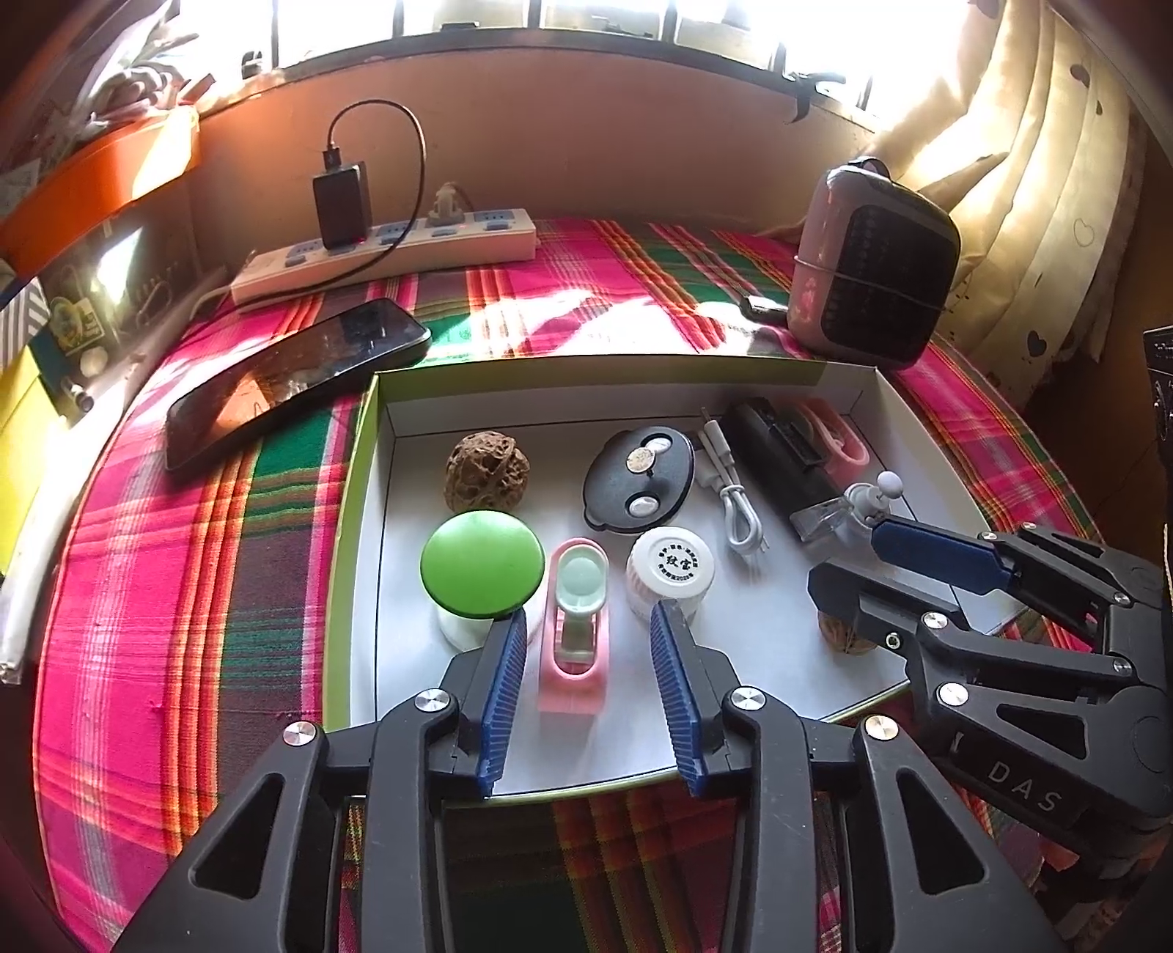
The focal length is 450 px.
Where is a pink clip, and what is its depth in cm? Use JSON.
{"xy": [572, 683], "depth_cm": 10.7}
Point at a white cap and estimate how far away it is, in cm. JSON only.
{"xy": [669, 564], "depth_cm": 13.5}
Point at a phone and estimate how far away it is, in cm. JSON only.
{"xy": [331, 358], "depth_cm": 20.2}
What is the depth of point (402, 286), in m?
0.280
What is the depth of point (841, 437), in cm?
19.0
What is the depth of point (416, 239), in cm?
28.2
